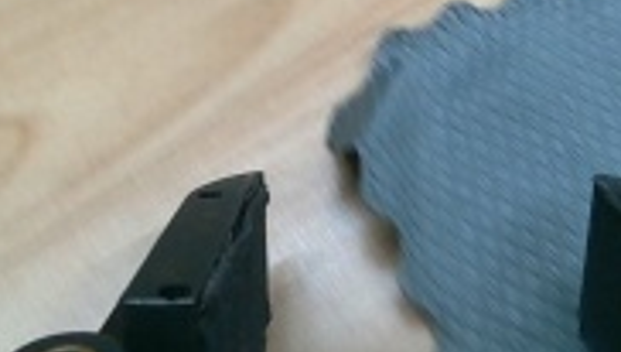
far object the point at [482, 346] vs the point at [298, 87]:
point at [298, 87]
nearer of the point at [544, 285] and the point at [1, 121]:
point at [544, 285]
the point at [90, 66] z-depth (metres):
0.13
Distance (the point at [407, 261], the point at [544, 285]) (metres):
0.02
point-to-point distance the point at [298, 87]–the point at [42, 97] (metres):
0.04
